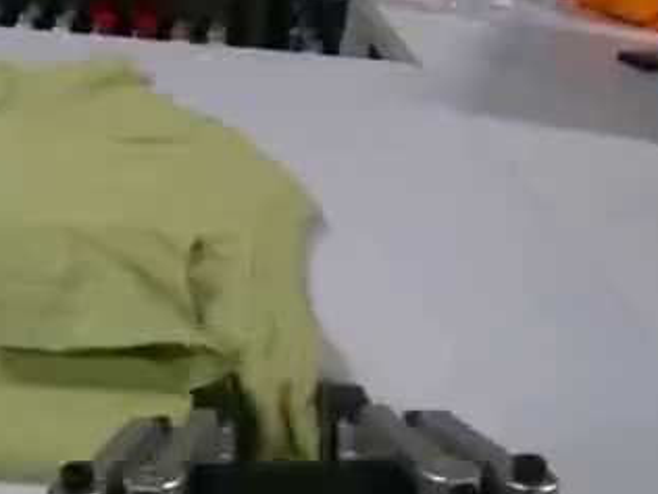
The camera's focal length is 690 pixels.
How far is the surface at 71,215 from me, looking through this camera (centimeters)? Format: JSON
Answer: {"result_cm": 30.8}
Find the distance between the surface at 452,76 and the camera. In centimeters, please. Format: JSON
Answer: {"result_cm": 61.2}
What is the Euclidean distance between the surface at 634,267 and the surface at 115,184 (centimeters)? Format: JSON
Answer: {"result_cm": 26.7}
In this photo, does the surface at 115,184 lie less than 72 cm from the point the shot was taken from? Format: JSON
Answer: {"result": true}
Would you say the surface at 513,284 sits under 81 cm away from the camera? Format: JSON
Answer: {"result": true}
